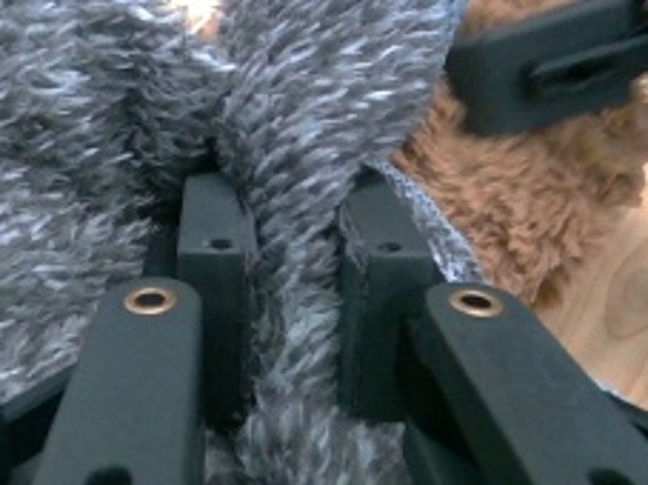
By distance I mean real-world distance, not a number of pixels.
Input: How far would I have to move to get from point (258, 292) to point (361, 223) in a straight line?
Output: 0.7 inches
Input: Need depth of point (258, 292) from the camera.
Output: 3.7 inches
Input: How much distance separates the camera from point (221, 372)?
Output: 3.4 inches
Input: What is the depth value of point (67, 75)?
Output: 3.9 inches
Input: Report the depth value at point (426, 309).
Output: 3.0 inches
Input: At what distance from the camera does point (361, 223) appear?
Output: 3.6 inches
Input: From where this photo was taken, how far away is point (124, 312)?
Output: 2.8 inches
